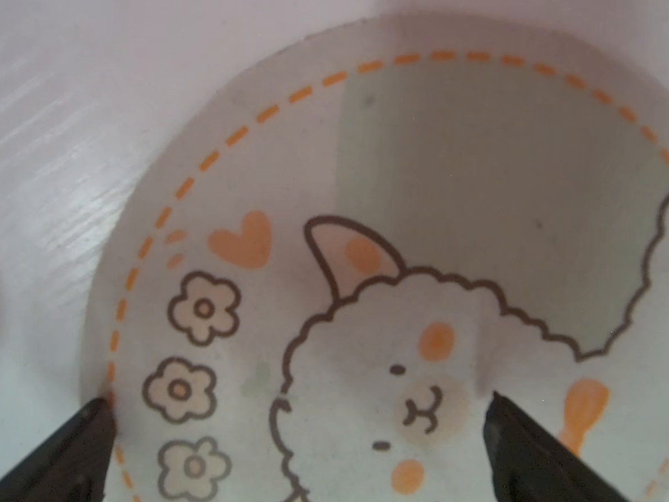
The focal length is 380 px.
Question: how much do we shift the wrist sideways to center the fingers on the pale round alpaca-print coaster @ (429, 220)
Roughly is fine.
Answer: right by 3 cm

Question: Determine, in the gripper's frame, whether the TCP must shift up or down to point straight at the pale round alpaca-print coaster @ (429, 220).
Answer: up

